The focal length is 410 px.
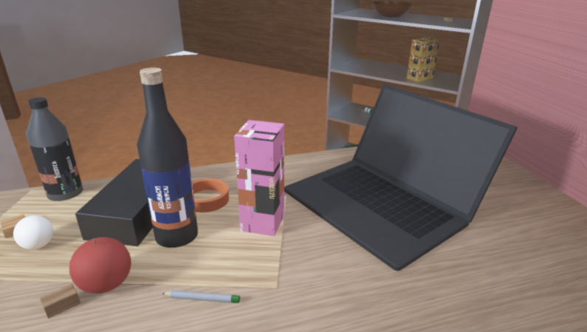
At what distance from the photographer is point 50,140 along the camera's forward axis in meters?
0.783

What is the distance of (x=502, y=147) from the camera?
2.449 ft

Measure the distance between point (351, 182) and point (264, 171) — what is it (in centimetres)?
27.7

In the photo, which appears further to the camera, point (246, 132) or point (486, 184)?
point (486, 184)

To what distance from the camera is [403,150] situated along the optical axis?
0.892m

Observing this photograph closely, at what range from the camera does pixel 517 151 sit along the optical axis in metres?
1.000

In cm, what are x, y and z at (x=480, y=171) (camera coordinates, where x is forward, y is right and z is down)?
(76.9, 35.4, 1.1)

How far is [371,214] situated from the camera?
788 mm

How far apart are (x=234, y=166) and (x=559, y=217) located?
703mm

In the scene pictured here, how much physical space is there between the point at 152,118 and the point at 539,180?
84.7 centimetres

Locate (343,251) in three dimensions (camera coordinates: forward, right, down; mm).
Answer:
(712, 88, 149)

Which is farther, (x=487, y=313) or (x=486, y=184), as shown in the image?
(x=486, y=184)

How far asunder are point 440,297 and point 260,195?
33.1cm

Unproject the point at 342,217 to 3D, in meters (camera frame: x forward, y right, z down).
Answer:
(0.779, 0.093, 0.099)

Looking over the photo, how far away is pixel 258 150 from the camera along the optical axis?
2.187 ft

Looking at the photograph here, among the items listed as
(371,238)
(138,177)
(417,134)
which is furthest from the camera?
(417,134)

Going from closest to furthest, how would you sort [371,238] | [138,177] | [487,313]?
[487,313], [371,238], [138,177]

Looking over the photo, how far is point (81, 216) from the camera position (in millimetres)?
704

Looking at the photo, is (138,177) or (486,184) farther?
(138,177)

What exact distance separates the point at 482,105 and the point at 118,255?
0.958 metres

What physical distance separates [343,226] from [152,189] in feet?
1.113

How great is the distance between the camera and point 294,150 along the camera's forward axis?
2.713 m

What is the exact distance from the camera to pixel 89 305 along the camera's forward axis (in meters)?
0.602
